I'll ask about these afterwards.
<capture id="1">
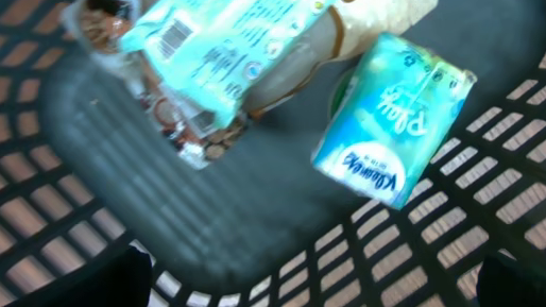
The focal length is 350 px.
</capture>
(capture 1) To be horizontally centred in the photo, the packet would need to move left.
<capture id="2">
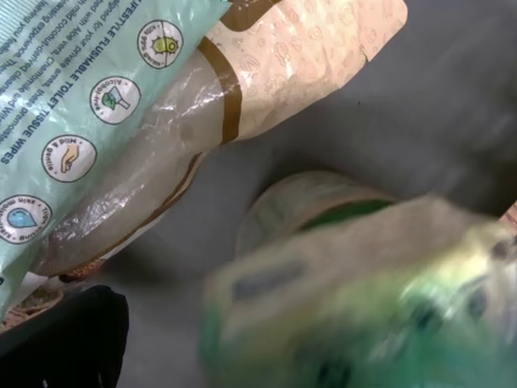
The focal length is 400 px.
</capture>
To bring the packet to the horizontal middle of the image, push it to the right.
